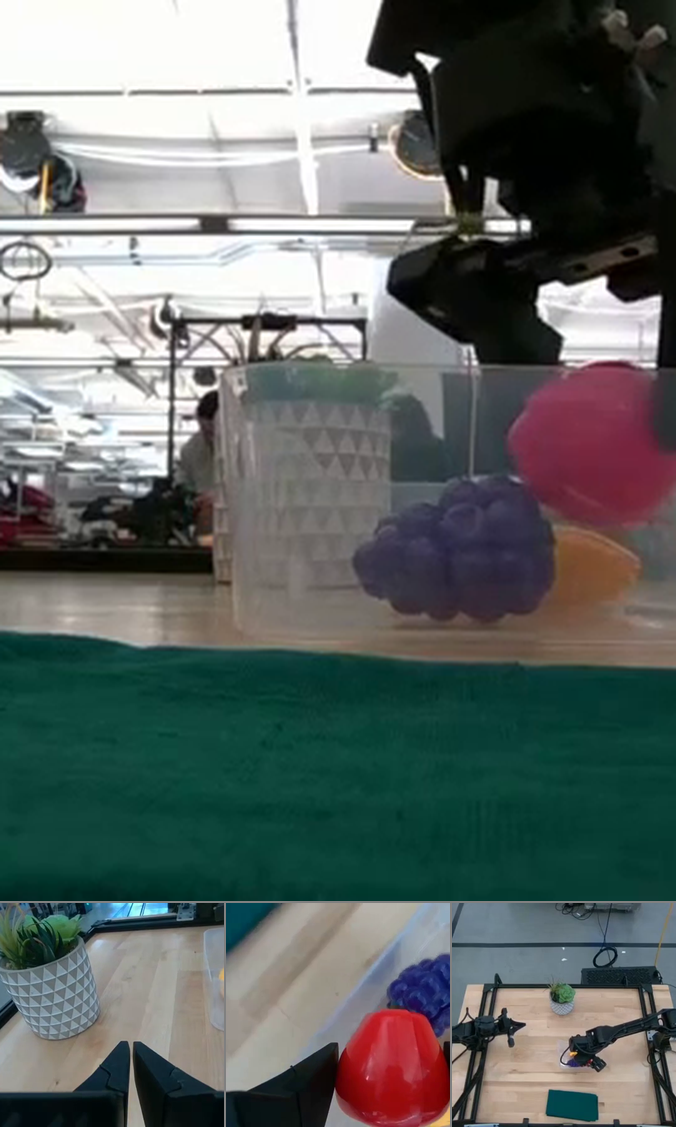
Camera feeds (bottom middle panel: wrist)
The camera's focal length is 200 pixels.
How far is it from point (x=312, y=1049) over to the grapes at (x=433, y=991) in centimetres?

10.9

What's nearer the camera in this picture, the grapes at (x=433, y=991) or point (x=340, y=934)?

grapes at (x=433, y=991)

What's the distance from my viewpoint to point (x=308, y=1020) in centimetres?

17.6

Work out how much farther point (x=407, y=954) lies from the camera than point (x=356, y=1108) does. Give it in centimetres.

8.1

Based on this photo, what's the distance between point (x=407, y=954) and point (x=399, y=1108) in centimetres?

12.5

